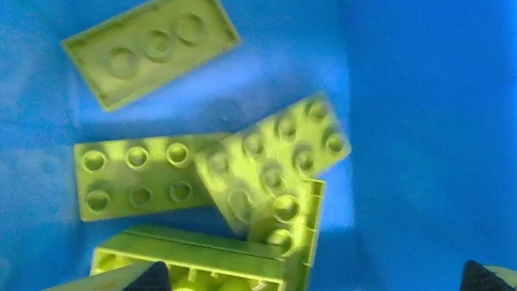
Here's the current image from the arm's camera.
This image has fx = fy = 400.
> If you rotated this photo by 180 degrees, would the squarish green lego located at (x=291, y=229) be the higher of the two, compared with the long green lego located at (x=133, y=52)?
yes
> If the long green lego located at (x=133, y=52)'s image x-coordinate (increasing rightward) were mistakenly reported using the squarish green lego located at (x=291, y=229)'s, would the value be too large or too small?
too large
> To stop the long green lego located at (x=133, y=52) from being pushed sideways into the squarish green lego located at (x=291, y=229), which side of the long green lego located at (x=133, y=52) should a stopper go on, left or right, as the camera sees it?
right
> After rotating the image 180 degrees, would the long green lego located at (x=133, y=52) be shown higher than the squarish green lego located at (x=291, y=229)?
no
